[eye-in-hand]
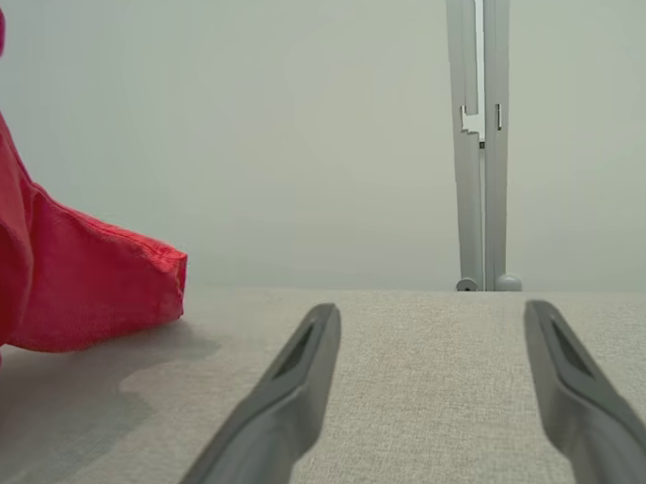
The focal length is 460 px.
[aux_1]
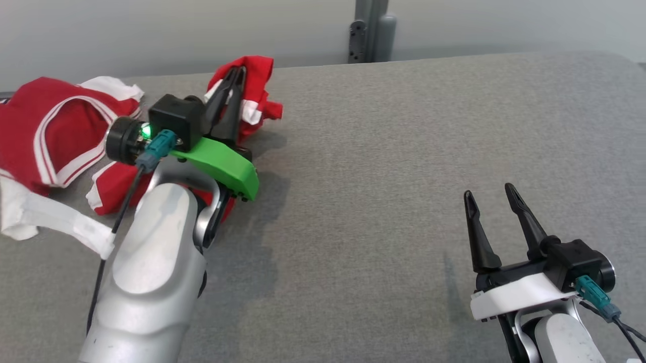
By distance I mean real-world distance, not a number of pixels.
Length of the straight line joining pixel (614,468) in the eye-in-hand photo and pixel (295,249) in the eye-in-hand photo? approximately 76 centimetres
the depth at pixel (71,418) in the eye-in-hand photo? approximately 34 centimetres
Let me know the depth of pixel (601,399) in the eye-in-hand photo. approximately 7 centimetres
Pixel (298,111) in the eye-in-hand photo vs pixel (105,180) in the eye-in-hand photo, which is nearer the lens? pixel (298,111) in the eye-in-hand photo
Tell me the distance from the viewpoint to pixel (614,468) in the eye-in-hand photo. approximately 6 centimetres
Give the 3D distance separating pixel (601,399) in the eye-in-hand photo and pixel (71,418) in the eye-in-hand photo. approximately 36 centimetres
